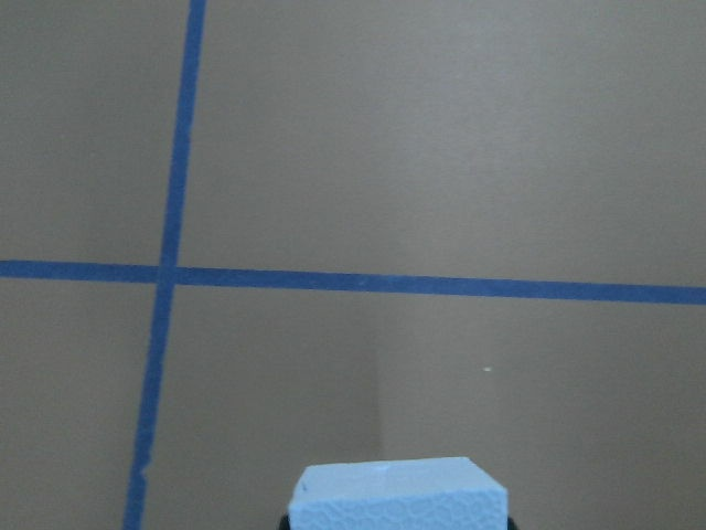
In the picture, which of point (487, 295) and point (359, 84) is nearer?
point (487, 295)

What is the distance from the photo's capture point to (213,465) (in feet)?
0.85

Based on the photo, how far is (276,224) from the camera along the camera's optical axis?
0.28 meters

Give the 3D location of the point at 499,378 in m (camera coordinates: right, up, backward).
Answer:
(0.077, -0.061, -0.270)

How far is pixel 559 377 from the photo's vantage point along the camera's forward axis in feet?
0.89

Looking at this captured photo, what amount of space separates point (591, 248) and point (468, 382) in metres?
0.10

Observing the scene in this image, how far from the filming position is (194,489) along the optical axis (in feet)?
0.84

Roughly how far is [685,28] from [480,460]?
0.29m

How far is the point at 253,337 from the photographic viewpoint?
10.67 inches

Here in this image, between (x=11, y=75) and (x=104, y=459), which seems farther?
(x=11, y=75)

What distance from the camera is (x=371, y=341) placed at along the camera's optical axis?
0.27 meters

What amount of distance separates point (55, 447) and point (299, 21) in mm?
272

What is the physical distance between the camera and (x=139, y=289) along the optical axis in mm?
274

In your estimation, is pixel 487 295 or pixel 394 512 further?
pixel 487 295

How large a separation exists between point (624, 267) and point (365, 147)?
0.16 meters

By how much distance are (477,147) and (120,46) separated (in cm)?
21.7

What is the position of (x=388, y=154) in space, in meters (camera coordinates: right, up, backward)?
(0.020, 0.062, -0.291)

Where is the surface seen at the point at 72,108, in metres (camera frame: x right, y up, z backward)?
(-0.161, 0.088, -0.291)

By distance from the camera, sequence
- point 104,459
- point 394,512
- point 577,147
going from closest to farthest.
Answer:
point 394,512 → point 104,459 → point 577,147

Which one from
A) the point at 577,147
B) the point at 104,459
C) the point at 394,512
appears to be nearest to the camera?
the point at 394,512

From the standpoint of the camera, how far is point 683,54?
307 mm

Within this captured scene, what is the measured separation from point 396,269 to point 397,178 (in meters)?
0.05

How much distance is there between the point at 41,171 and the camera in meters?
0.28
